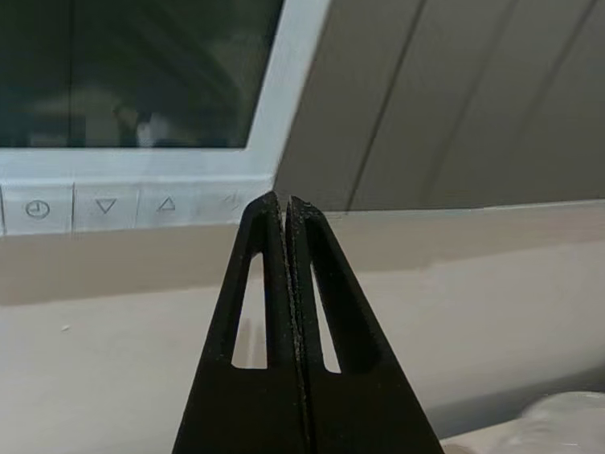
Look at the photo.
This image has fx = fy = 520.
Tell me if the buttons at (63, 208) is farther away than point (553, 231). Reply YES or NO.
NO
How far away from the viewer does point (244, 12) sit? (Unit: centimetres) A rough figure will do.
Looks like 12 centimetres.
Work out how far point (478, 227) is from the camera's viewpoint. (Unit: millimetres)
About 250 millimetres from the camera.
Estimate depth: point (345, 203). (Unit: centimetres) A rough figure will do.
Its depth is about 17 centimetres.
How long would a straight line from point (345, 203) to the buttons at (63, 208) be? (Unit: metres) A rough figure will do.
They're about 0.09 metres apart.
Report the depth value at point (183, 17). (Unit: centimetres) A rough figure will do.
Somewhere near 11 centimetres.
